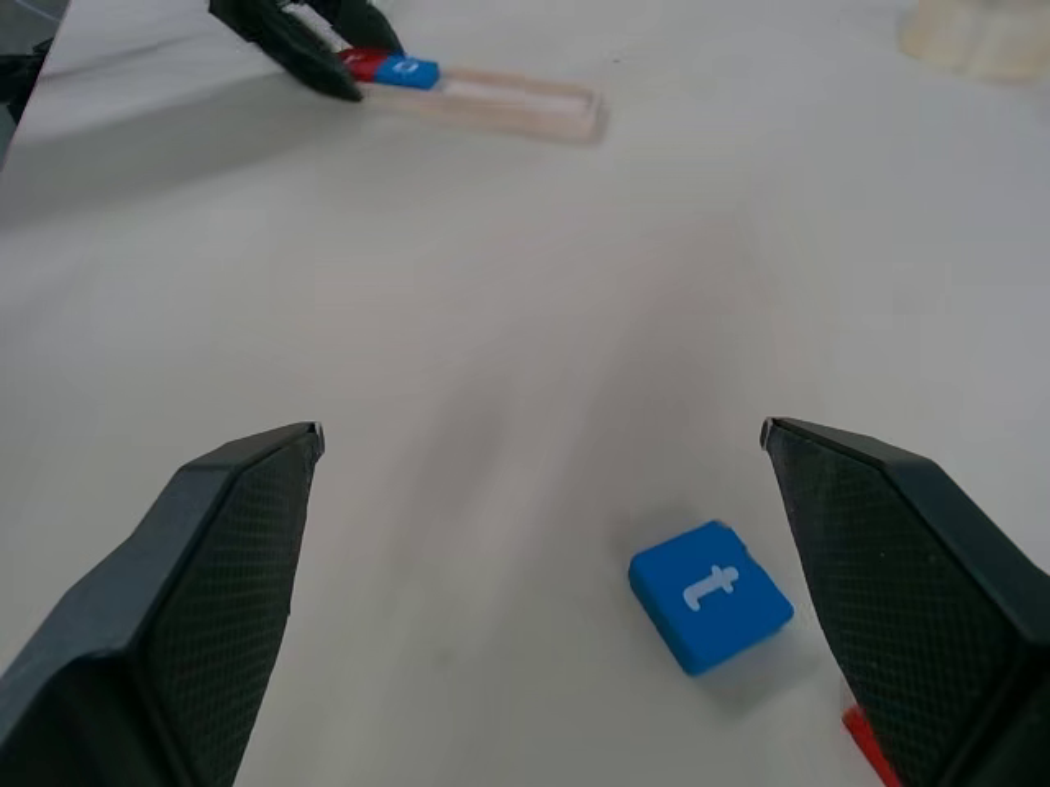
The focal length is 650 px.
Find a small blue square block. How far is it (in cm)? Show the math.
Location: (712, 602)
Edge pixels: (674, 538), (744, 649)
Span in the image = sqrt((744 - 674)^2 + (649 - 538)^2) = 131 px
Physical span: about 3.2 cm
Distance = focal length * physical span / span in the image = 650 * 3.2 / 131 = 15.9 cm
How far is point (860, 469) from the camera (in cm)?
7.7
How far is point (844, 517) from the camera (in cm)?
8.0
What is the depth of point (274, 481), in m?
0.083
